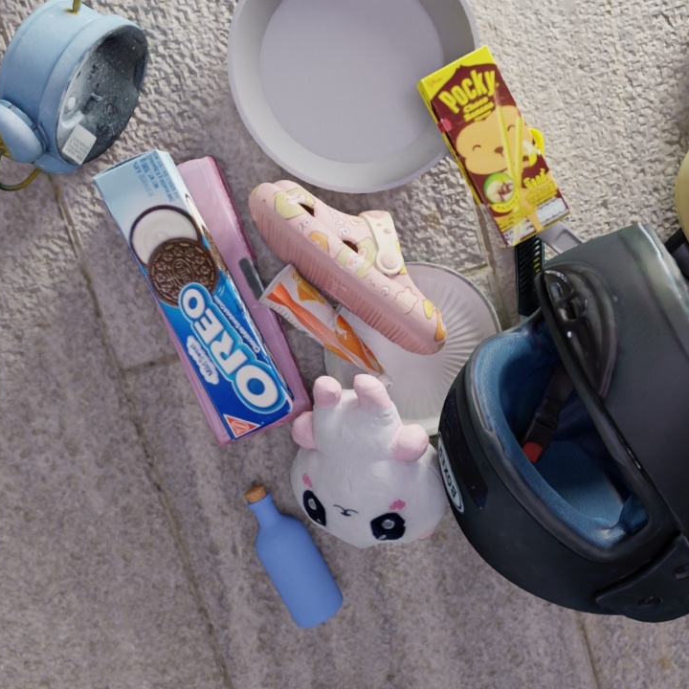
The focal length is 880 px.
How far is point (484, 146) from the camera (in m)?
0.684
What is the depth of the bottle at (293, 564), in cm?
77.2
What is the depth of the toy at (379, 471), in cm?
71.7
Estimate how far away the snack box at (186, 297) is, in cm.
68.6
